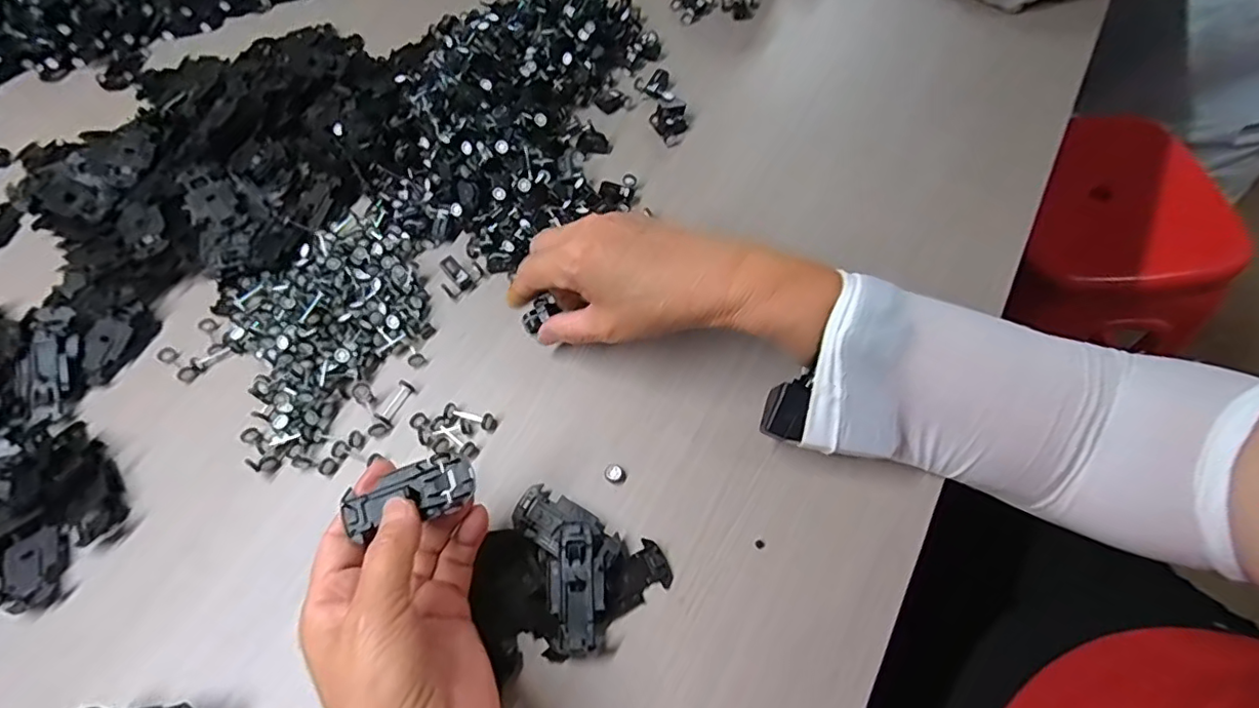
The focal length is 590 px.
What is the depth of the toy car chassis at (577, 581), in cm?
31.9
